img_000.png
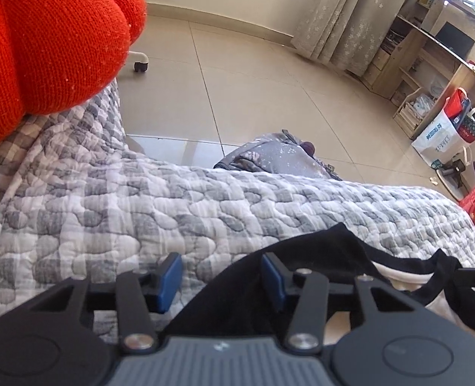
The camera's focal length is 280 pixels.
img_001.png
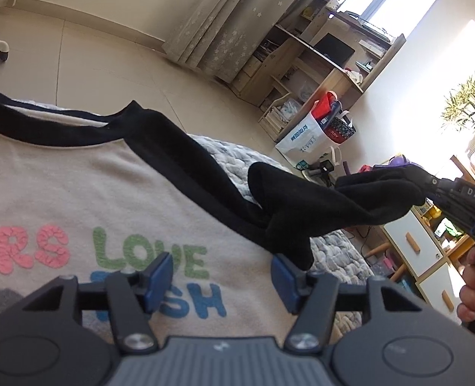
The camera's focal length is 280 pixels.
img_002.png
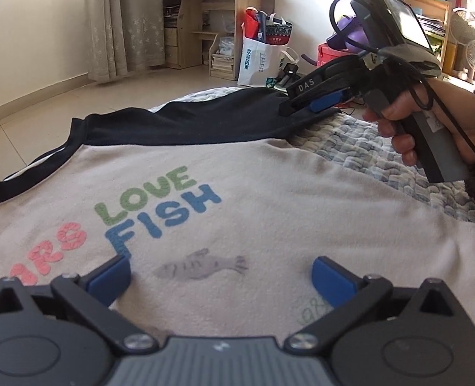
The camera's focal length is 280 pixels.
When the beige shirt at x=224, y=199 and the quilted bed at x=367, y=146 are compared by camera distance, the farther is the quilted bed.
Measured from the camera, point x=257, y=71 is one hundred seventy-four centimetres away.
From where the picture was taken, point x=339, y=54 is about one hundred forty centimetres away.
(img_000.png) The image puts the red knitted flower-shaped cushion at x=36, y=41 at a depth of fourteen centimetres.
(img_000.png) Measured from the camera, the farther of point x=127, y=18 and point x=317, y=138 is point x=317, y=138.
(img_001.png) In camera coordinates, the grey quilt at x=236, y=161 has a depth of thirty-four centimetres.
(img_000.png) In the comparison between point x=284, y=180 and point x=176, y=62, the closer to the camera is point x=284, y=180.
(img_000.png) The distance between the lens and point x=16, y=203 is fourteen centimetres.
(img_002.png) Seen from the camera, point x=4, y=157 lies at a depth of one hundred one centimetres.
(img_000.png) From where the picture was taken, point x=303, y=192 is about twenty-six centimetres away.
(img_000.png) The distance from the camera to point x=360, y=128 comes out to one hundred forty-four centimetres.
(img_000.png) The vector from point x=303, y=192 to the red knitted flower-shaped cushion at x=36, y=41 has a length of twenty-six centimetres.
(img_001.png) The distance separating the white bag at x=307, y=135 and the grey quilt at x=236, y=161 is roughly one hundred fifty-four centimetres.
